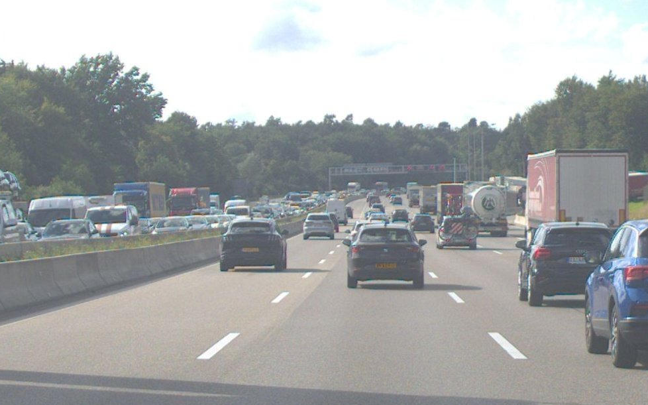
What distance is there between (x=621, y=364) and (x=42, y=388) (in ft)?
21.7

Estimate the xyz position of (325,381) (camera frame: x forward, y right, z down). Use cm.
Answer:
(2145, 2, 168)

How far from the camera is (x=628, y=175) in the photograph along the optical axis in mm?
78334

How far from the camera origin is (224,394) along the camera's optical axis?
1982 cm

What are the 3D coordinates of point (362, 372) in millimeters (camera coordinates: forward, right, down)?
(22921, 394, 1703)

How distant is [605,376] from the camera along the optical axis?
22.0 meters

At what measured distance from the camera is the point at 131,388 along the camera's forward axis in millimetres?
20638

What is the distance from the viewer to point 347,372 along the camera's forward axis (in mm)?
22911

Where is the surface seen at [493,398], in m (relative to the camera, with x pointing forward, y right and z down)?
(19.33, 1.45, 1.66)

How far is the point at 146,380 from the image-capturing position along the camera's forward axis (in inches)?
854

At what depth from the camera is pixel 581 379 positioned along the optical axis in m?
21.7

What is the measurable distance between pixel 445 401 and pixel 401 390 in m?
1.32

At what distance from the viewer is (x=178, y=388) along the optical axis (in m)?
20.7

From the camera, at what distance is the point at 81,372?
2281 cm
